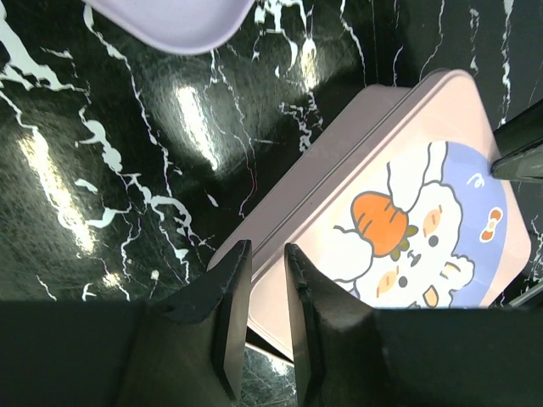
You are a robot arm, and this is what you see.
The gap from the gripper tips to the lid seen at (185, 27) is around 0.11 m.
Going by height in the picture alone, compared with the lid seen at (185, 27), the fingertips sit lower.
